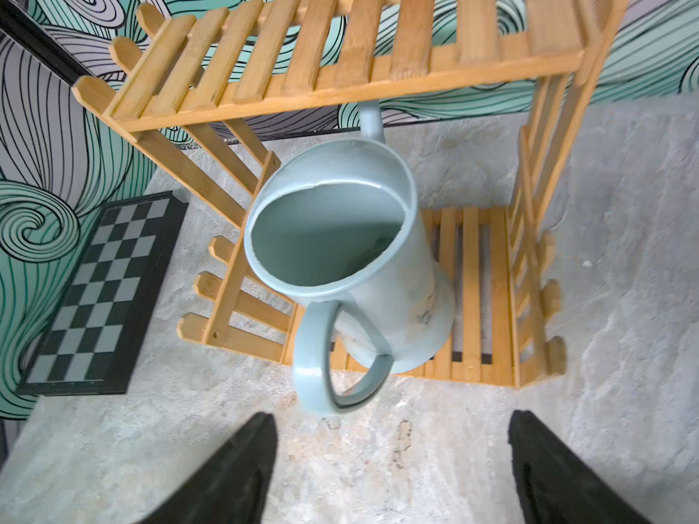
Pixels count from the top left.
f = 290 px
end effector to the rack seen at (171, 93) axial (centimetres) = 15.8
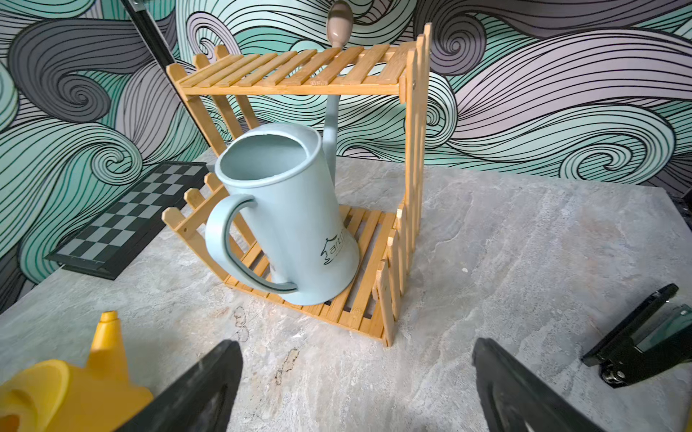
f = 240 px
end effector to the yellow watering can seen at (102, 396) axial (centimetres) = 8.3
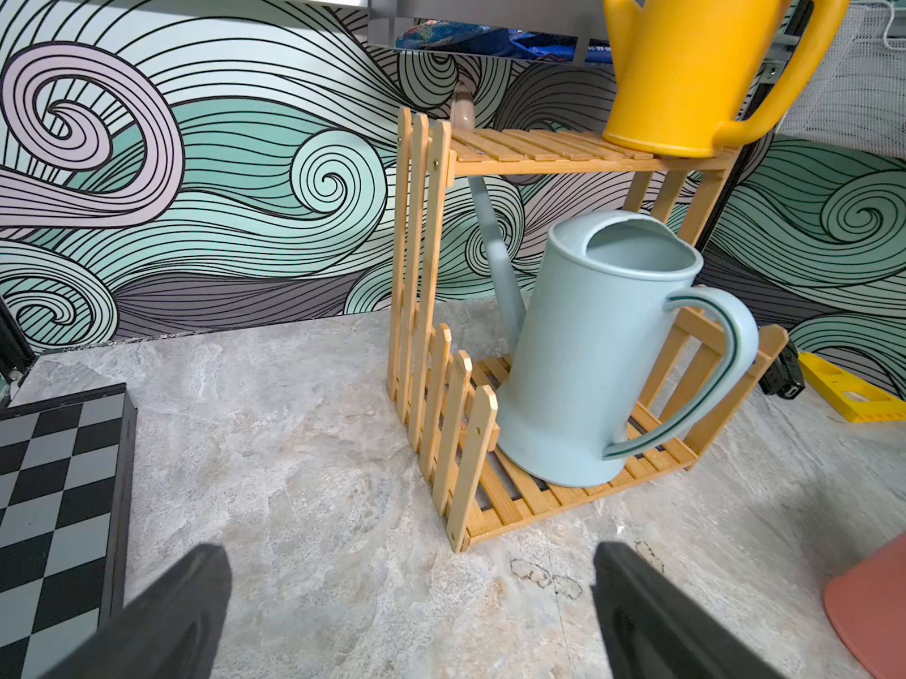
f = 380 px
end effector to the honey-coloured shelf rack seen at (440, 387) axial (centimetres) = 20.7
